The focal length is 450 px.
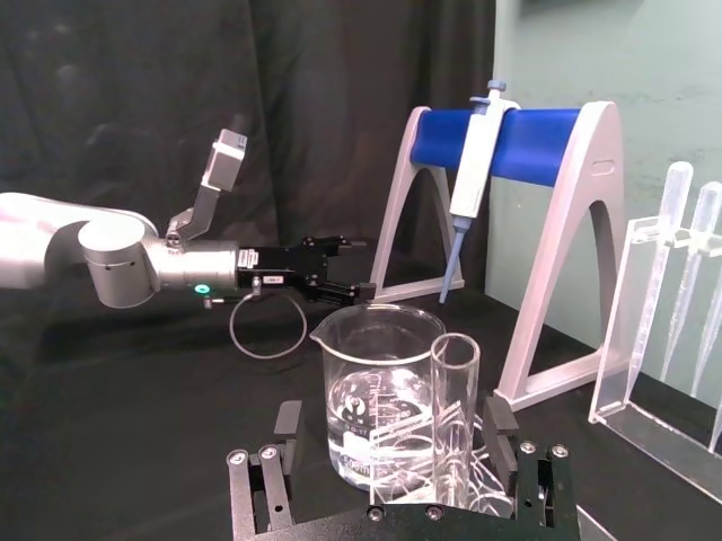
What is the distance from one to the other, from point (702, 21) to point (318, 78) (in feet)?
2.01

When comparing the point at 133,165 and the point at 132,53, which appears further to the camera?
the point at 133,165

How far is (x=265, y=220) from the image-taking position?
35.97 inches

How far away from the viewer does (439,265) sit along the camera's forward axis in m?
1.08

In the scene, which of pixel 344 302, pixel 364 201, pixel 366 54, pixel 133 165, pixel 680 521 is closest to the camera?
pixel 680 521

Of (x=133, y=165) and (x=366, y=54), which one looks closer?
(x=133, y=165)

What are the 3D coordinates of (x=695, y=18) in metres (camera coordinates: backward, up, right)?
(-0.621, 0.356, 0.471)

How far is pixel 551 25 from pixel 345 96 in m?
0.41

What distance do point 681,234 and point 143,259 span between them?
1.547 feet

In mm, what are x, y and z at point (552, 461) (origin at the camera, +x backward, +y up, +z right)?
(-132, -57, 57)

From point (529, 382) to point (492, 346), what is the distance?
0.354ft

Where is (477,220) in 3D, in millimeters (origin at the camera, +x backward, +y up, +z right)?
(-1003, 115, 265)

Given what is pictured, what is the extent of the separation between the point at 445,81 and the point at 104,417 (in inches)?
33.69

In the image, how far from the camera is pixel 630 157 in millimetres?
737

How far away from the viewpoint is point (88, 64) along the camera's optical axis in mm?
708

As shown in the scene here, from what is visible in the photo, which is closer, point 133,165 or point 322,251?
point 322,251

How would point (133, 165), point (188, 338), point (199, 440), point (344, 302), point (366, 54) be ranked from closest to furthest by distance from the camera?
point (199, 440)
point (344, 302)
point (188, 338)
point (133, 165)
point (366, 54)

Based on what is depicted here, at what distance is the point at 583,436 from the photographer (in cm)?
39.1

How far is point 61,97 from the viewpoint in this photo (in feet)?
2.33

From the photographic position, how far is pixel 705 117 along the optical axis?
0.63 m

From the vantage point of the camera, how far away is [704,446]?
36.7 cm

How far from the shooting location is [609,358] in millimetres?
381

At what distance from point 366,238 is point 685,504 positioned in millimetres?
770
